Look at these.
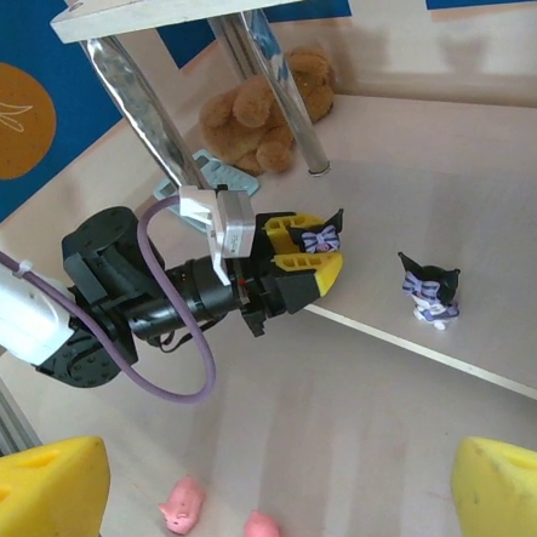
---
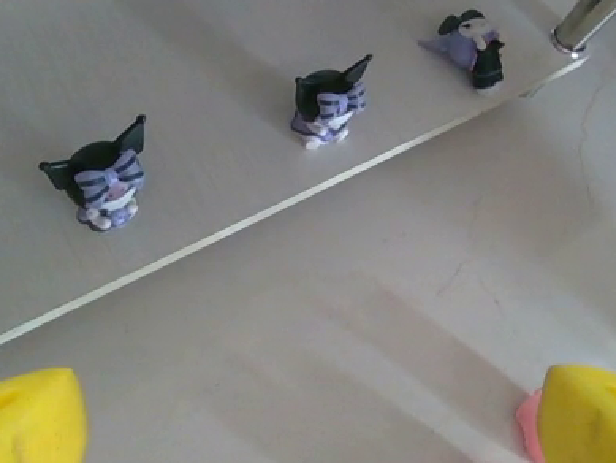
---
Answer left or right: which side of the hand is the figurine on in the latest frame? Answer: left
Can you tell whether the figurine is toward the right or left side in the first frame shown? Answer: right
